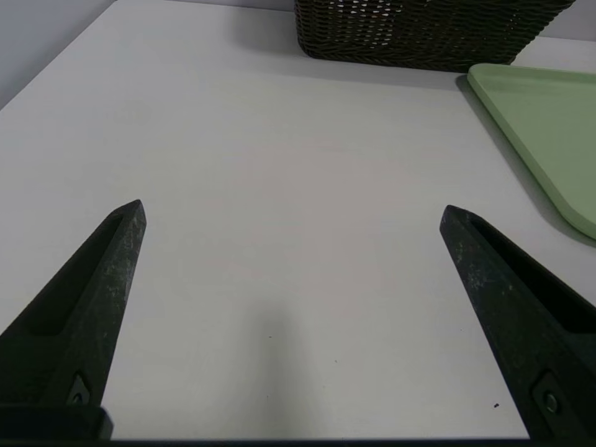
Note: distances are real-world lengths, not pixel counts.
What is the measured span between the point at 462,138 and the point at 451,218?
26.5 cm

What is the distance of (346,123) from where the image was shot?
0.352 meters

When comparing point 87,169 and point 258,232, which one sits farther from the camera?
point 87,169

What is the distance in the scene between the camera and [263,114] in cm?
34.8

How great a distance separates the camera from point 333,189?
28.4 cm

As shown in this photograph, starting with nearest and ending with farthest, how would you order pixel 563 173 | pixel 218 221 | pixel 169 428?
pixel 169 428 < pixel 218 221 < pixel 563 173

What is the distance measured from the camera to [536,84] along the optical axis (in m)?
0.458

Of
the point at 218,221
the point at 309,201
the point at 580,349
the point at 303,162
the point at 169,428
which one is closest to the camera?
the point at 580,349

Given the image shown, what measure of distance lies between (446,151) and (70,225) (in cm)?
28.6

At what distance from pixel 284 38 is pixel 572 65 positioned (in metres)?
0.355

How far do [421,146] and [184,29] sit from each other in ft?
1.061

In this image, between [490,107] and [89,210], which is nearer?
[89,210]

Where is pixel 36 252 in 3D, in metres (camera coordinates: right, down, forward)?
(-0.146, 0.016, 0.209)

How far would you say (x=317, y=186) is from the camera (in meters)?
0.284

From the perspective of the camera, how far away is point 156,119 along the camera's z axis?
0.321 m

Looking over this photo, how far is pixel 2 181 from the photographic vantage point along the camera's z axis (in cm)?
24.5

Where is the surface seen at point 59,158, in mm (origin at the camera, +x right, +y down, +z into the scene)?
(-170, -46, 270)

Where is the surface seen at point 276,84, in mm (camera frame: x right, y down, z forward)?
(-22, -136, 393)

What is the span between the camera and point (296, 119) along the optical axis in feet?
1.140

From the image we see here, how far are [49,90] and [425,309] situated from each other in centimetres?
35.1

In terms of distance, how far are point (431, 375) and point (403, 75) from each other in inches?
13.67

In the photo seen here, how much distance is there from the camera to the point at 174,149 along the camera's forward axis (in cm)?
29.4

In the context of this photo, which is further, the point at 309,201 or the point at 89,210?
the point at 309,201
